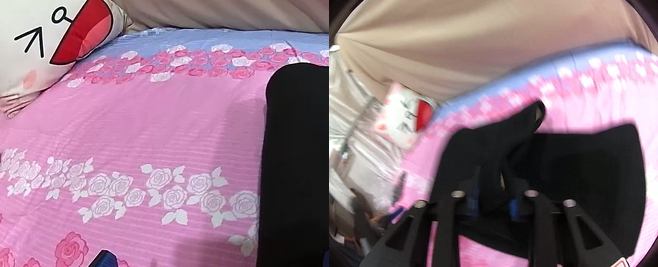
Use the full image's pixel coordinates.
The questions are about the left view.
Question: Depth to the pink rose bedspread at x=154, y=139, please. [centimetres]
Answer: 28 cm

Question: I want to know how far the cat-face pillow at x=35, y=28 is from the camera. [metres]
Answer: 0.46 m

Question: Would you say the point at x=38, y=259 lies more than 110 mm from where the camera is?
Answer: yep

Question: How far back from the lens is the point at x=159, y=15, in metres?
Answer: 0.55 m

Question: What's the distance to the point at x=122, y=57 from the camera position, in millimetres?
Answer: 525 mm

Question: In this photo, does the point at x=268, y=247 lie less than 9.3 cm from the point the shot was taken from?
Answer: nope

